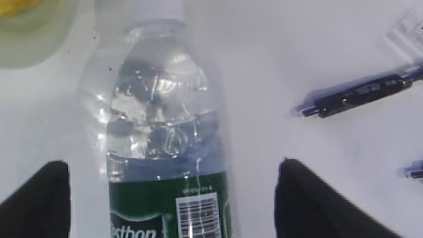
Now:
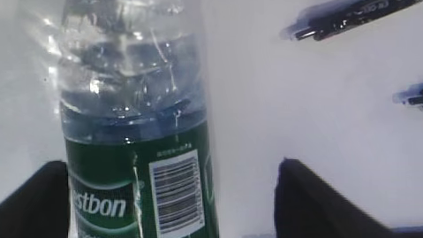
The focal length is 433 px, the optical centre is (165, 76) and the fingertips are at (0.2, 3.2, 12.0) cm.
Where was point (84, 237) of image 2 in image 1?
out of view
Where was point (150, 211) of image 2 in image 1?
out of view
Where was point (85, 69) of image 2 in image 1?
[127, 122]
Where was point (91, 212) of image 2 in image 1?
out of view
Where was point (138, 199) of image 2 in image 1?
[166, 230]
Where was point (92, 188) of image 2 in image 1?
[128, 221]
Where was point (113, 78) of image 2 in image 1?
[149, 128]
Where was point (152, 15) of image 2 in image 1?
[181, 83]
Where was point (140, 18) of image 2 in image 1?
[172, 84]
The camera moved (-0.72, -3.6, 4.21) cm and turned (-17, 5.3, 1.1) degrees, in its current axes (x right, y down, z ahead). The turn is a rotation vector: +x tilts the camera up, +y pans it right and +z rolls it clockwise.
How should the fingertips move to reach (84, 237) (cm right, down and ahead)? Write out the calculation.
In image 1: out of view, so can't triangulate
Estimated depth ~ 17.1 cm
Right of the camera = (x - centre x) * depth / focal length = (84 - 165) * 17.1 / 433 = -3.2 cm
Down from the camera = (y - centre y) * depth / focal length = (237 - 76) * 17.1 / 433 = 6.4 cm
Offset = (right, down, depth) - fingertips = (-3.2, 6.4, 17.1) - (0.2, 3.2, 12.0) = (-3.4, 3.2, 5.1) cm
Would closing now pinch that exact spot? no
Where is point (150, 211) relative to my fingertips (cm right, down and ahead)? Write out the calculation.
In image 1: out of view, so can't triangulate
Estimated depth ~ 15.9 cm
Right of the camera = (x - centre x) * depth / focal length = (150 - 165) * 15.9 / 433 = -0.6 cm
Down from the camera = (y - centre y) * depth / focal length = (211 - 76) * 15.9 / 433 = 5.0 cm
Offset = (right, down, depth) - fingertips = (-0.6, 5.0, 15.9) - (0.2, 3.2, 12.0) = (-0.8, 1.8, 3.9) cm
Would closing now pinch that exact spot? no
